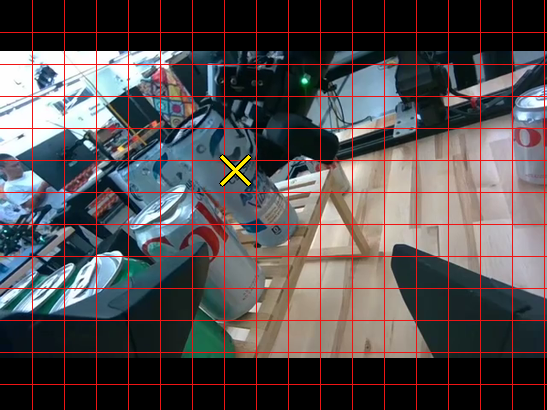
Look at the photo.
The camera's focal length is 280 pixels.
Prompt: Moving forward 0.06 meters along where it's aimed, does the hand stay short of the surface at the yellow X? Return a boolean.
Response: True

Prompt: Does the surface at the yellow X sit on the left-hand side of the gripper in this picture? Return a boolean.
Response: True

